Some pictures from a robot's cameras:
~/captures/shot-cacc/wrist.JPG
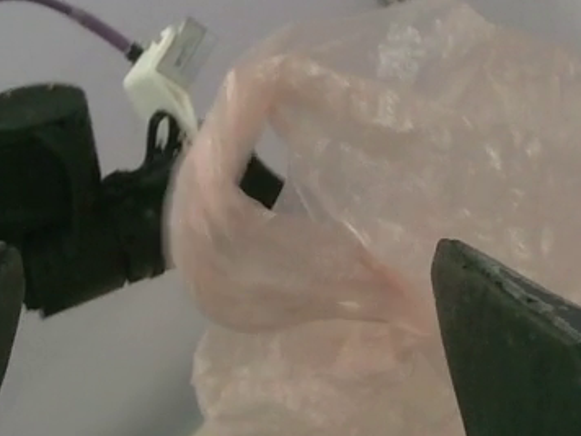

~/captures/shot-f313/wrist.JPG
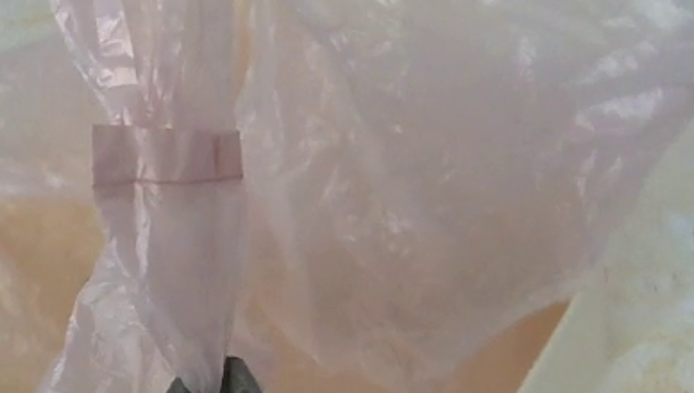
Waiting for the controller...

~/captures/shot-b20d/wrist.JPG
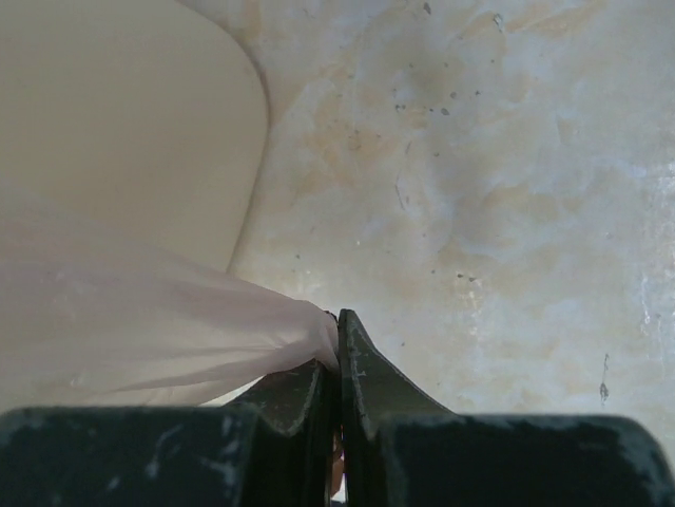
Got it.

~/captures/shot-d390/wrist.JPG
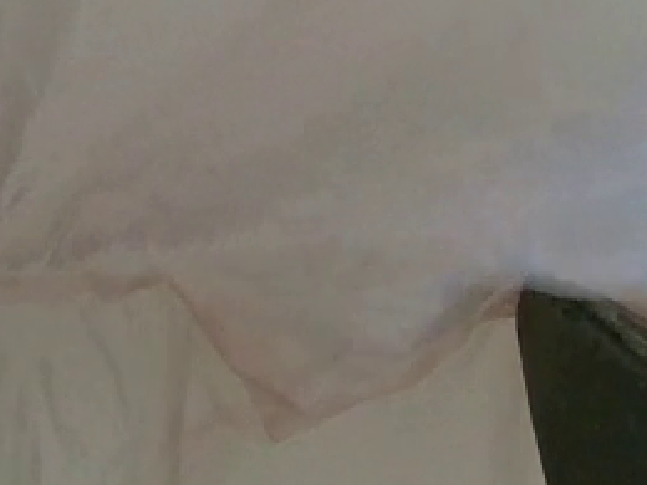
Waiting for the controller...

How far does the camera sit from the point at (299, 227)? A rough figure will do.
Approximately 6 inches.
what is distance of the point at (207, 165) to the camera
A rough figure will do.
Approximately 6 inches.
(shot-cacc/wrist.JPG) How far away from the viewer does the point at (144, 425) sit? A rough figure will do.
Approximately 37 inches.
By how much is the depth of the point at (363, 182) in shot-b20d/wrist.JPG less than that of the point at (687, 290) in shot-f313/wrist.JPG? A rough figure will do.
9 inches.
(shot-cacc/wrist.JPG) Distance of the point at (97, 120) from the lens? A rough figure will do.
Approximately 30 inches.
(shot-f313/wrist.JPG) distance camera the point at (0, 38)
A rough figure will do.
Approximately 28 inches.
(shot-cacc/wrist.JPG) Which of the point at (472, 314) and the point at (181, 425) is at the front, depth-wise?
The point at (472, 314).
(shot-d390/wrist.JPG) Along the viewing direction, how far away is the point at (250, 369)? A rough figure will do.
Approximately 6 inches.
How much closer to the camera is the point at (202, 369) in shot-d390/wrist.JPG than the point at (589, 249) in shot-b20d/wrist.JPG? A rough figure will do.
1 inch.
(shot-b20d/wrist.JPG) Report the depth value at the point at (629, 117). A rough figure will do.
Approximately 7 inches.
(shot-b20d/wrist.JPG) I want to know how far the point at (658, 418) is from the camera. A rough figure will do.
Approximately 7 inches.
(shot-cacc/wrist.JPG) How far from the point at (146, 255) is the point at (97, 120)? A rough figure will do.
Approximately 17 inches.
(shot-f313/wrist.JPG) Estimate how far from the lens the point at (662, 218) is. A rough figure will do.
Approximately 18 inches.
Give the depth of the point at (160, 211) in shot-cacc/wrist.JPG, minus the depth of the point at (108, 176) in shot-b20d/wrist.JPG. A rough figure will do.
6 inches.
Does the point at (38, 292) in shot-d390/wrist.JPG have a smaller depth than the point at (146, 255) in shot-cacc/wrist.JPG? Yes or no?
Yes.
